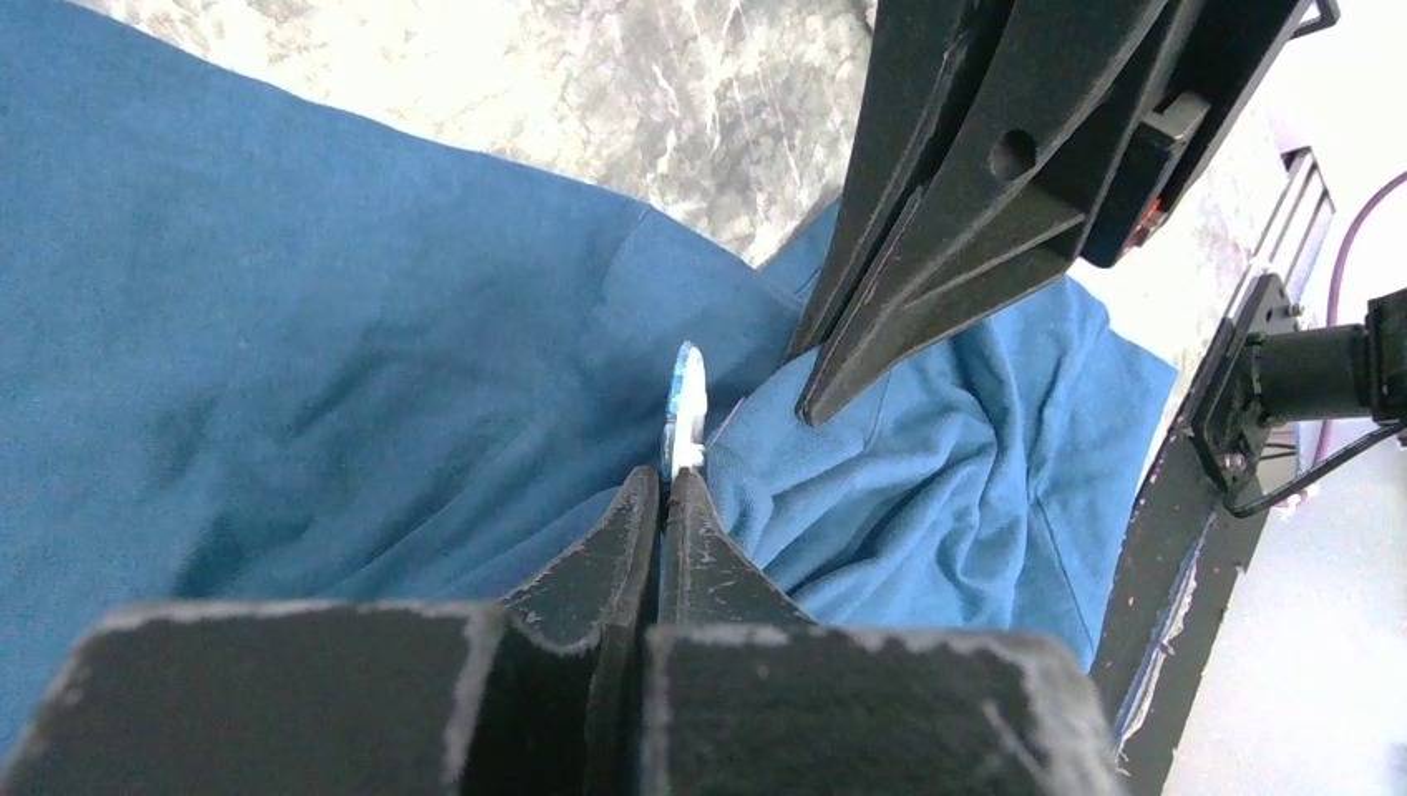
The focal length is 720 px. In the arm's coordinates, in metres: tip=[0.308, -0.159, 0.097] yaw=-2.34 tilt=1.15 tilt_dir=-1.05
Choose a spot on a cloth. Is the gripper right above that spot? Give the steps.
Cloth: at (349, 324)
Where the gripper would land: (542, 498)
Error right in the image ≈ -0.057 m
Error up in the image ≈ 0.046 m
Image right, in the arm's axes = (cos(yaw), sin(yaw)) = (cos(-2.34), sin(-2.34)) = (-0.696, -0.718)
Image up, in the arm's axes = (-sin(yaw), cos(yaw)) = (0.718, -0.696)
Move = error right × image right + error up × image up = -0.057 × (-0.696, -0.718) + 0.046 × (0.718, -0.696) = (0.073, 0.009) m
Goal = tip + move = (0.308, -0.159) + (0.073, 0.009) = (0.381, -0.150) m
Length of the move = √(0.073² + 0.009²) = 0.074 m
Lined up (within 0.02 m)? 0.074 ≥ 0.02, so no
